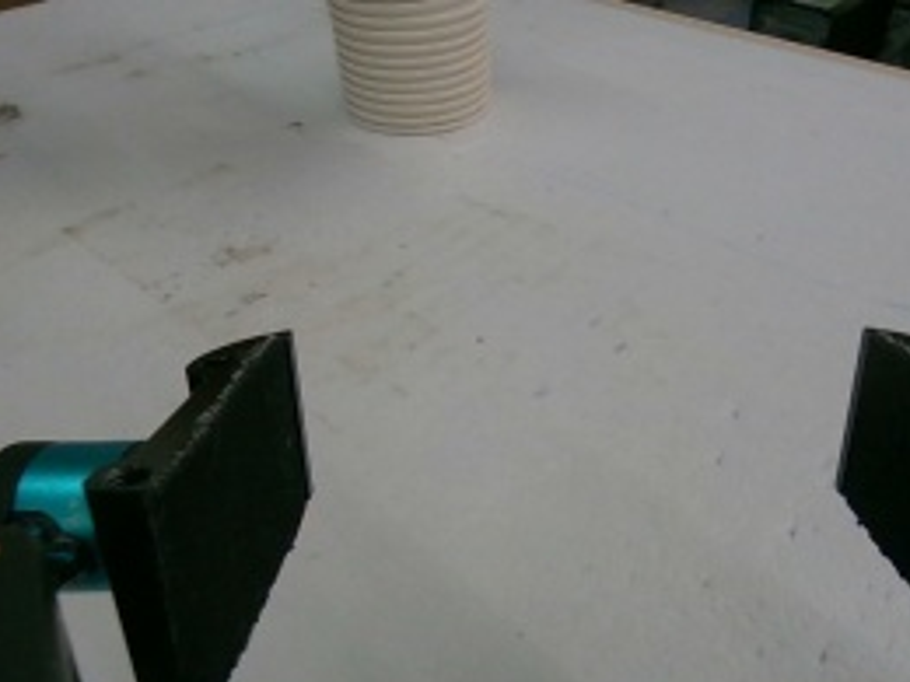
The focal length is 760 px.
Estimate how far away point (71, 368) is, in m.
0.237
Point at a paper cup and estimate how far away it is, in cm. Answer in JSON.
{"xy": [407, 43], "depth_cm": 32.9}
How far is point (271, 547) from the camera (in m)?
0.098
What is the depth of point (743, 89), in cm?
38.8
